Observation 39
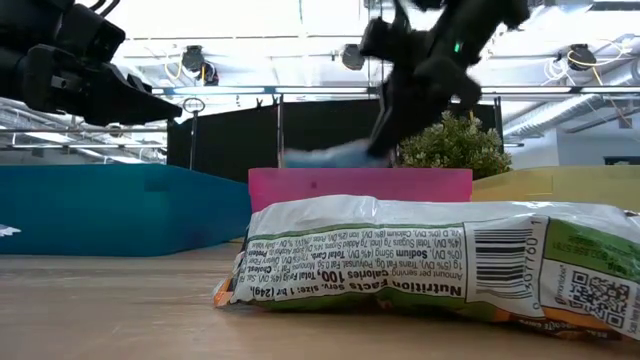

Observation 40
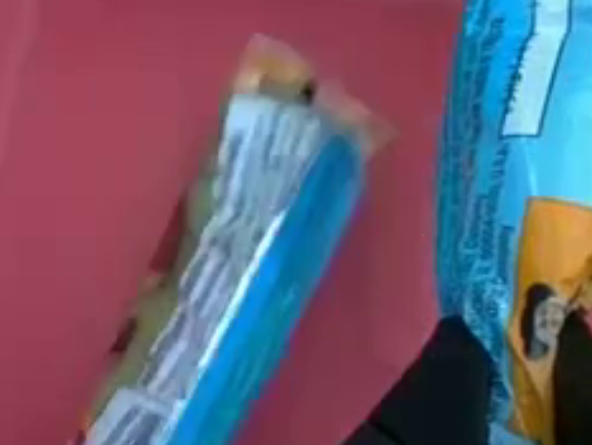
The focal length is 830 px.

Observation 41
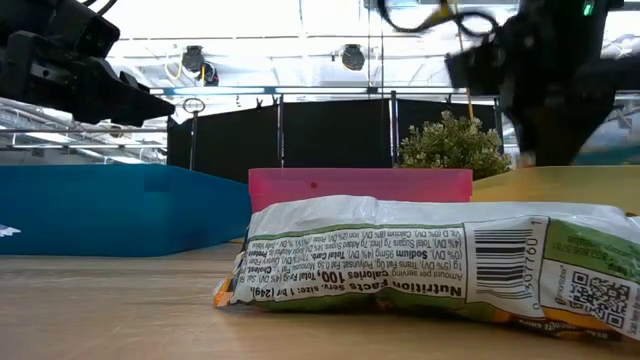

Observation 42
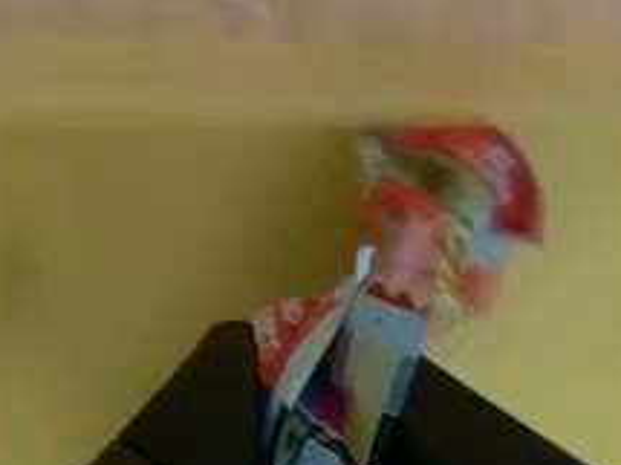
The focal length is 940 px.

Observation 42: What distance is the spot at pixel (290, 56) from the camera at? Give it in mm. 143 mm.
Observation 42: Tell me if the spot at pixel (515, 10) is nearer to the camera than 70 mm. No.
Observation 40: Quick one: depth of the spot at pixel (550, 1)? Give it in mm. 98 mm.
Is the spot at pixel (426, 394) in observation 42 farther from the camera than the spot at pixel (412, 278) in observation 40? No.
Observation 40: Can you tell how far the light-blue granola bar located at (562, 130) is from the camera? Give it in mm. 94 mm.
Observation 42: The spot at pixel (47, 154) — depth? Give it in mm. 133 mm.
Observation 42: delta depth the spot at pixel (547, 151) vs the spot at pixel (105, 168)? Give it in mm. 24 mm.
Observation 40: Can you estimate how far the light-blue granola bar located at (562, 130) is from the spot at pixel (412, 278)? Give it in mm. 90 mm.
